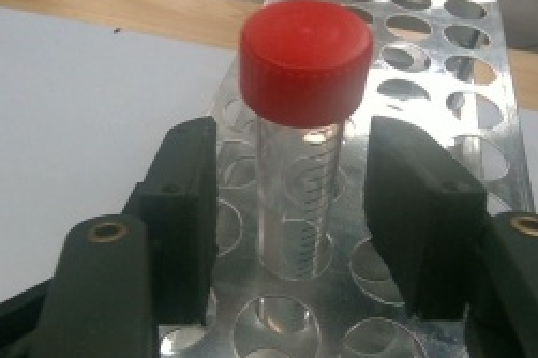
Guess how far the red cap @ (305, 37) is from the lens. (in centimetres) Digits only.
7
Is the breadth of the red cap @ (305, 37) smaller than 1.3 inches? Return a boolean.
True
